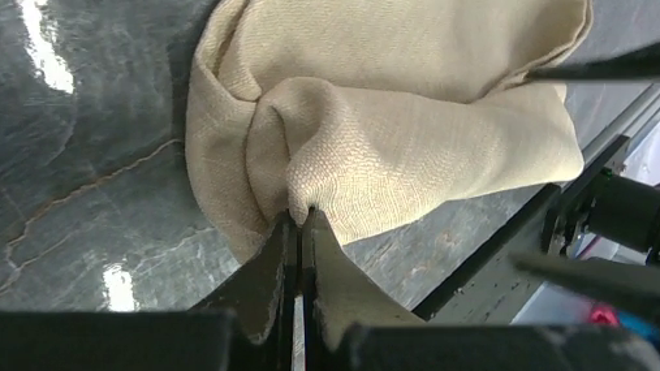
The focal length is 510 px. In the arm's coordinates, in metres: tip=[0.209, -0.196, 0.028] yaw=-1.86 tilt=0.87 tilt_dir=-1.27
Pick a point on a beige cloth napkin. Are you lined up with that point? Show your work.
Beige cloth napkin: pixel (365, 57)
Spot straight below the gripper: (249, 193)
Error right in the picture ≈ 0.052 m
Error up in the picture ≈ 0.036 m
Picture right, in the arm's axes = (cos(yaw), sin(yaw)) = (cos(-1.86), sin(-1.86)) = (-0.285, -0.958)
Picture up, in the arm's axes = (-sin(yaw), cos(yaw)) = (0.958, -0.285)
Move = error right × picture right + error up × picture up = 0.052 × (-0.285, -0.958) + 0.036 × (0.958, -0.285) = (0.020, -0.060) m
New position = tip + move = (0.209, -0.196) + (0.020, -0.060) = (0.229, -0.256) m
Distance to move = √(0.020² + (-0.060)²) = 0.063 m
Lined up (within 0.02 m)? 0.063 ≥ 0.02, so no
